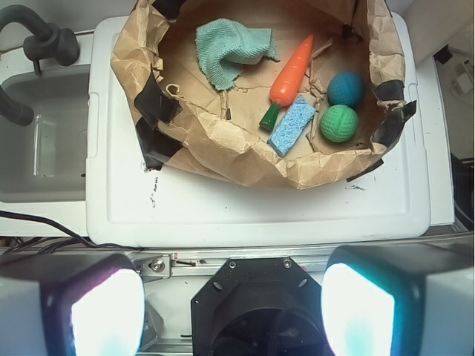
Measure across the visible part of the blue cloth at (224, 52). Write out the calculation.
True size ≈ 9.7 cm
Edges: (199, 64), (272, 33)
Size in the image = √((272 − 199)² + (64 − 33)²) = 79 px
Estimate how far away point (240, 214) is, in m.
0.287
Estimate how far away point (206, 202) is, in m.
0.289
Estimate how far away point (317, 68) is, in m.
0.298
